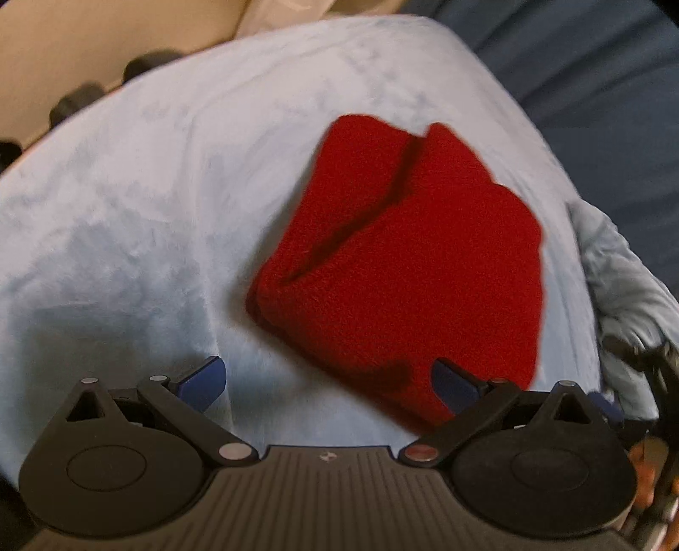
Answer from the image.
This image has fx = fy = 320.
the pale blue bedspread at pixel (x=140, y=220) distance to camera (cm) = 17
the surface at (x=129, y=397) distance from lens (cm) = 8
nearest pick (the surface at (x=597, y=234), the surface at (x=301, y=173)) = surface at (x=301, y=173)
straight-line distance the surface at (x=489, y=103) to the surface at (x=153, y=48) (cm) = 94
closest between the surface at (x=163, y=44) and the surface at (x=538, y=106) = surface at (x=163, y=44)
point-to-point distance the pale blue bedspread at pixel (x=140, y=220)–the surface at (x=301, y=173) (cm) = 14
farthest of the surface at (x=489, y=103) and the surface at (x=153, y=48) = surface at (x=489, y=103)
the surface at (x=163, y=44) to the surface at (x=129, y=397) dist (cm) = 92
